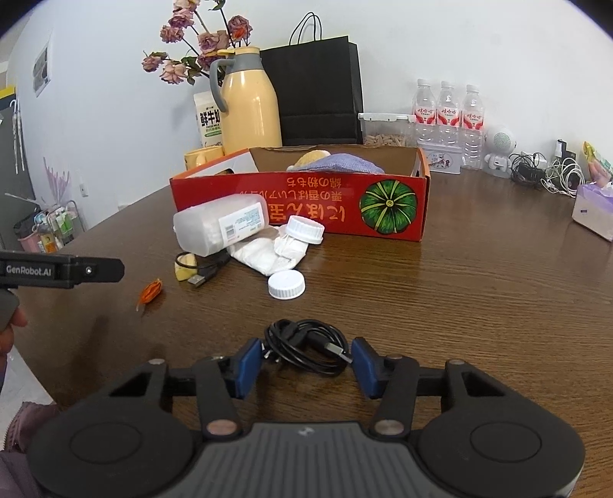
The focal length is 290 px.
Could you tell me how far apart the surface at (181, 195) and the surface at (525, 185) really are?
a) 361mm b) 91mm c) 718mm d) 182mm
c)
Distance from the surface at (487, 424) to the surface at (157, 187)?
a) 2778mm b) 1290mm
b)
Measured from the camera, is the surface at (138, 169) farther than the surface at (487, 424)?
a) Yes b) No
a)
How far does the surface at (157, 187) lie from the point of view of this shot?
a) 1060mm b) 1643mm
a)
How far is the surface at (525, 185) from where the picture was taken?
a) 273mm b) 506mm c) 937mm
b)
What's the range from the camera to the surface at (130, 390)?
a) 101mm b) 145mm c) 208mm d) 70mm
d)
